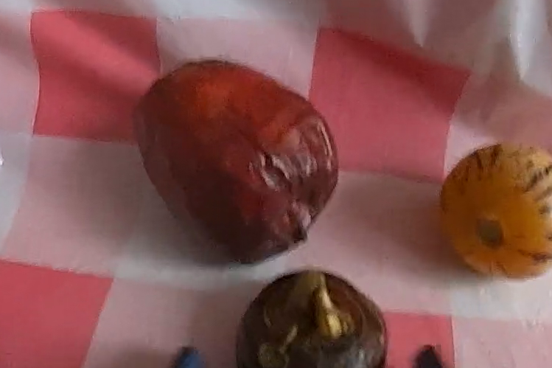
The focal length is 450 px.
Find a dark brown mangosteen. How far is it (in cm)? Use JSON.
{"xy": [312, 343], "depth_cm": 10.9}
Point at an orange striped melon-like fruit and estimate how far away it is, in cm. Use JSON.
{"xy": [509, 212], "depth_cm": 12.5}
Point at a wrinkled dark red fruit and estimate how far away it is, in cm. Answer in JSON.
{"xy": [239, 173], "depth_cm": 12.0}
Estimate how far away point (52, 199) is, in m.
0.16
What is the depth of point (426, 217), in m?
0.16
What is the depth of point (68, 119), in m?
0.16
